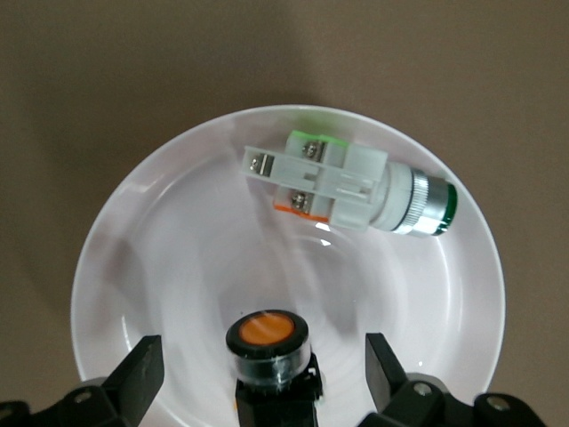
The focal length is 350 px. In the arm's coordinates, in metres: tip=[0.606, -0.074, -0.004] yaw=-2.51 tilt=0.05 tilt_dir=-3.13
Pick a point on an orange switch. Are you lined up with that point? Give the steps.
Orange switch: pixel (265, 341)
Going straight down, the gripper lands at: (263, 340)
Error right in the image ≈ 0.001 m
Error up in the image ≈ 0.015 m
Image right, in the arm's axes = (cos(yaw), sin(yaw)) = (cos(-2.51), sin(-2.51)) = (-0.807, -0.590)
Image up, in the arm's axes = (-sin(yaw), cos(yaw)) = (0.590, -0.807)
Move = error right × image right + error up × image up = 0.001 × (-0.807, -0.590) + 0.015 × (0.590, -0.807) = (0.008, -0.013) m
Target = tip + move = (0.606, -0.074) + (0.008, -0.013) = (0.614, -0.087) m
Length of the move = √(0.008² + (-0.013)²) = 0.015 m
Lined up (within 0.02 m)? 0.015 < 0.02, so yes
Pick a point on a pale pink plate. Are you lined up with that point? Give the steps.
Pale pink plate: pixel (160, 259)
Going straight down, the gripper lands at: (263, 340)
Error right in the image ≈ -0.045 m
Error up in the image ≈ 0.042 m
Image right, in the arm's axes = (cos(yaw), sin(yaw)) = (cos(-2.51), sin(-2.51)) = (-0.807, -0.590)
Image up, in the arm's axes = (-sin(yaw), cos(yaw)) = (0.590, -0.807)
Move = error right × image right + error up × image up = -0.045 × (-0.807, -0.590) + 0.042 × (0.590, -0.807) = (0.061, -0.007) m
Target = tip + move = (0.606, -0.074) + (0.061, -0.007) = (0.667, -0.081) m
Length of the move = √(0.061² + (-0.007)²) = 0.061 m
Lined up (within 0.02 m)? 0.061 ≥ 0.02, so no
